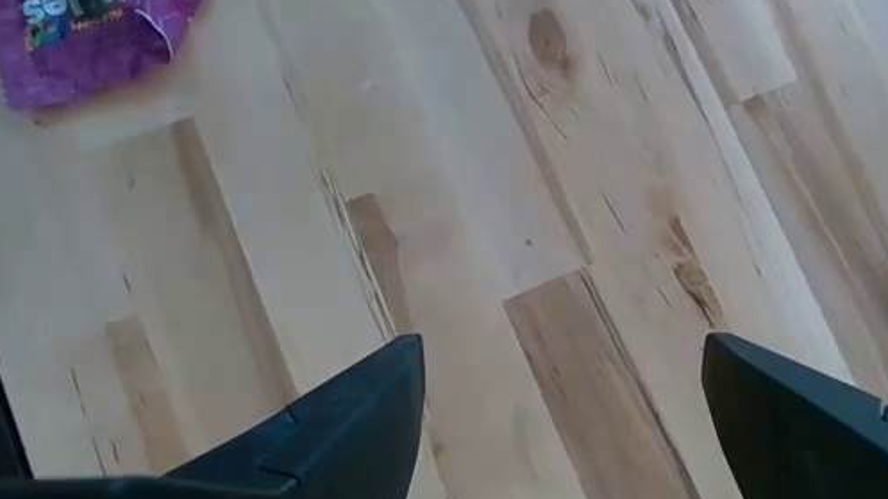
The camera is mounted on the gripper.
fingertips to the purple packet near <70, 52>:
25 centimeters
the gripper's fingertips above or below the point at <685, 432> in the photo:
above
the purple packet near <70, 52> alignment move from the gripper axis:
19 centimeters left / 5 centimeters up
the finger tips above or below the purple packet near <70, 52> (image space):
below
